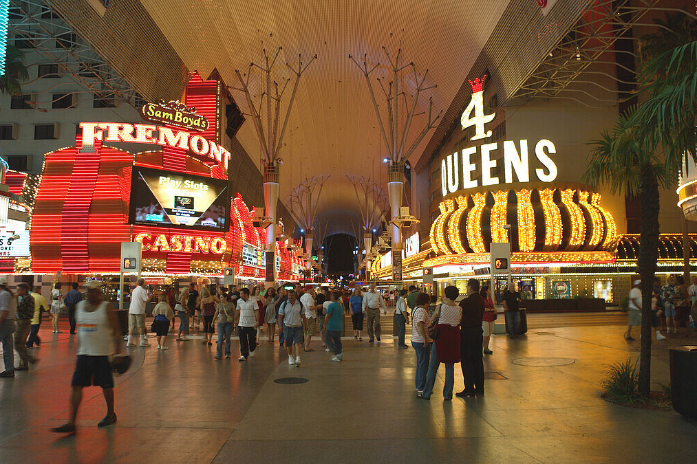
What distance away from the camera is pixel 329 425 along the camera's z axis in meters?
6.75

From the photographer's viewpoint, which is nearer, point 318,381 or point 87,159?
point 318,381

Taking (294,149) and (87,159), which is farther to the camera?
(294,149)

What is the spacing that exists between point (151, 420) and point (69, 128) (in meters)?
42.7

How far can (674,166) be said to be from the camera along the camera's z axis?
6.42 m

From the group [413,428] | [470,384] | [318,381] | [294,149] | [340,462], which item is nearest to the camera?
[340,462]

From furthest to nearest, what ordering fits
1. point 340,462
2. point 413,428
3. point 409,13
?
point 409,13 → point 413,428 → point 340,462

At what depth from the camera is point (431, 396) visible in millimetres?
8424

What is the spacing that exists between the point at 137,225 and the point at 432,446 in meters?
26.6

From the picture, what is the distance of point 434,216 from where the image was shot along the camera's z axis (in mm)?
53126

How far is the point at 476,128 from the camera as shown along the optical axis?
35.5 meters

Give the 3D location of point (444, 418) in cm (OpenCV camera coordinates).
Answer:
(120, 233, 699)

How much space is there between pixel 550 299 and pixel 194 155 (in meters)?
22.0

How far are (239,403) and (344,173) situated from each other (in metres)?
70.9

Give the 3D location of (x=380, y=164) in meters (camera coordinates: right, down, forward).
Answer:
(4.13, -8.60, 71.78)

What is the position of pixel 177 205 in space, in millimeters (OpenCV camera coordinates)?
(-9093, -1424, 29972)

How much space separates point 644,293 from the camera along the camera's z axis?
780 cm

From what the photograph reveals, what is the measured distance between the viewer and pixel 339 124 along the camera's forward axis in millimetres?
58470

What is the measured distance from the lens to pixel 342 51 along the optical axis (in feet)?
142

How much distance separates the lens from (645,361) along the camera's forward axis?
24.8ft

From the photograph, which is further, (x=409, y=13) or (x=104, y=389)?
(x=409, y=13)

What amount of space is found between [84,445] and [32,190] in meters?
30.4

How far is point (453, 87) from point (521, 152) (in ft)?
37.9
